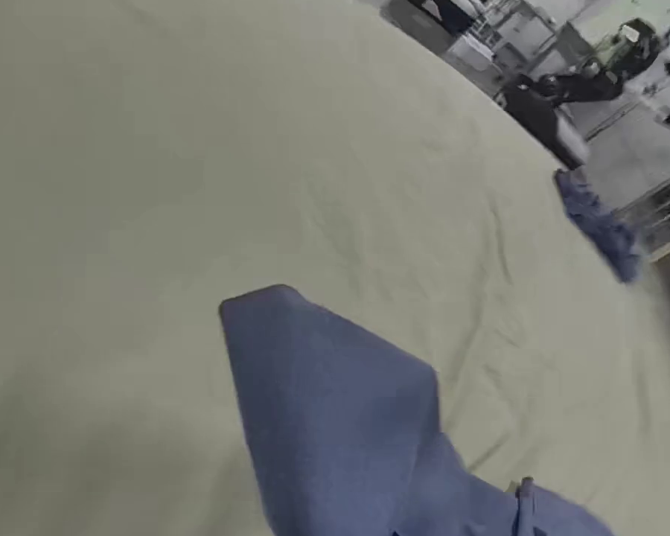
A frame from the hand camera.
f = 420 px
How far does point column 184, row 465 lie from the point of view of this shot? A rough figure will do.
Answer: Looks like 8in.
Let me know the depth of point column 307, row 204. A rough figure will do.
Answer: Maybe 15in.
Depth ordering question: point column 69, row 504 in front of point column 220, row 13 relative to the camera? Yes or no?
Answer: Yes.
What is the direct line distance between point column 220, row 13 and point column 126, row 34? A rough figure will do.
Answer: That's roughly 6in.
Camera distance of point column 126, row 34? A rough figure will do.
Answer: The camera is 15in from point column 126, row 34.
